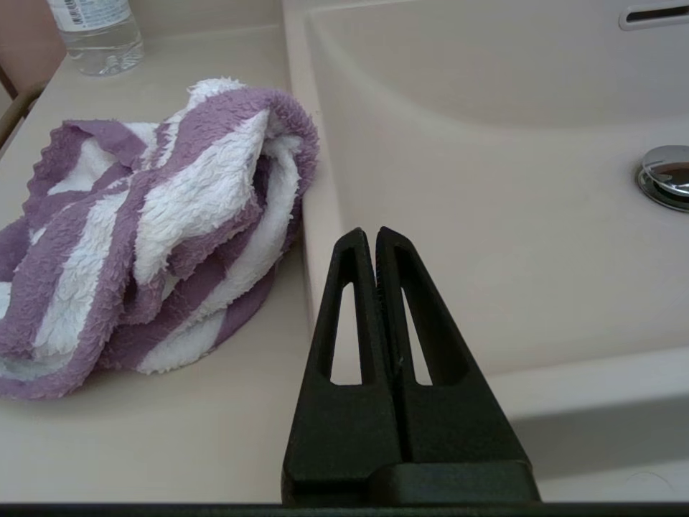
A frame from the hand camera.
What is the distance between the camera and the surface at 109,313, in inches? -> Roughly 6.8in from the viewpoint.
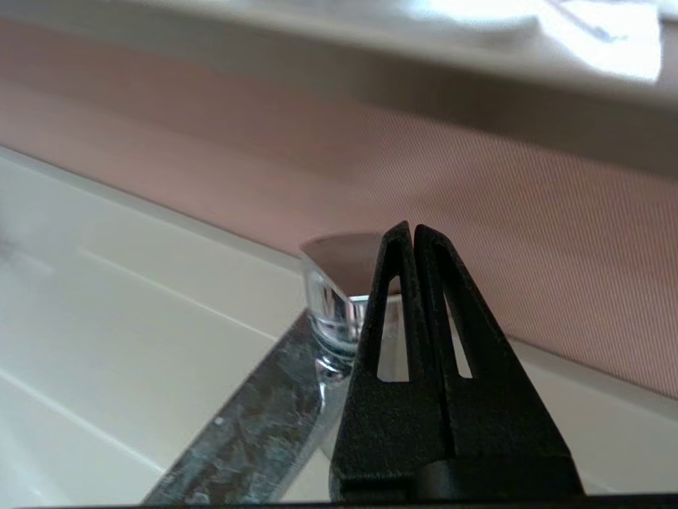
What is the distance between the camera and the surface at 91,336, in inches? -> Roughly 14.0in from the viewpoint.
